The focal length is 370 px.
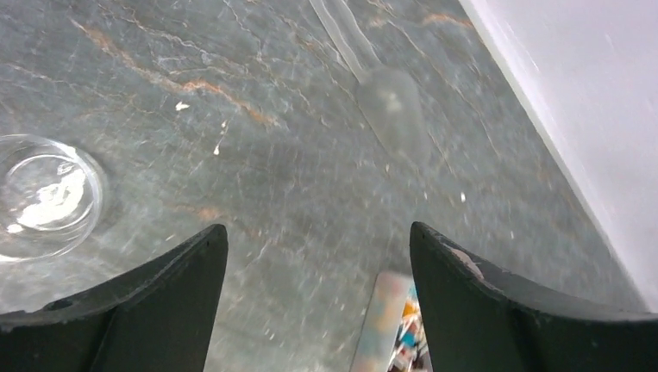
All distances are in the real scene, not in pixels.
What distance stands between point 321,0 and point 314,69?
0.07 m

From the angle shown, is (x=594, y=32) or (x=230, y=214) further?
(x=594, y=32)

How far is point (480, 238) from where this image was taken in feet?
1.51

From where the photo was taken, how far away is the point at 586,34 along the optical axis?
395 mm

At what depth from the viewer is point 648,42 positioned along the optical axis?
36.3cm

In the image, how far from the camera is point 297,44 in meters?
0.36

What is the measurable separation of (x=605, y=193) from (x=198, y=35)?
0.56 metres

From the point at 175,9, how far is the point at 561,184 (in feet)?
1.70

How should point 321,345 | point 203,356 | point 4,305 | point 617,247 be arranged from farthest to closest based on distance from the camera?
point 617,247 → point 321,345 → point 4,305 → point 203,356

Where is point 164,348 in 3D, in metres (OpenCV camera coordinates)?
(-0.040, 0.039, 0.089)

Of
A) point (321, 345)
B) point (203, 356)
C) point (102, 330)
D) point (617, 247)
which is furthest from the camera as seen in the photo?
point (617, 247)

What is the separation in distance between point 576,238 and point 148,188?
1.827 ft

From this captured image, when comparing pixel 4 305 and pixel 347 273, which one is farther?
pixel 347 273

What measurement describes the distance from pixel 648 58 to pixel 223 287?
0.47 meters

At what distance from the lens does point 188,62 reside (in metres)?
0.32

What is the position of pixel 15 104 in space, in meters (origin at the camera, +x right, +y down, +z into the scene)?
(-0.233, -0.061, 0.270)

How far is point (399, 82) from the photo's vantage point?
40.5cm

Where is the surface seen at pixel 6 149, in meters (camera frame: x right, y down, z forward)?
(-0.239, -0.027, 0.269)

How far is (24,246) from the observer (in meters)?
0.28

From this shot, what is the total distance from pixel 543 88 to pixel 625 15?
124 millimetres

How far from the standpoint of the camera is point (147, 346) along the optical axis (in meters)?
0.08

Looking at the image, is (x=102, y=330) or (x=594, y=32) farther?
(x=594, y=32)

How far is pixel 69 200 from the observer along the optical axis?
286 millimetres
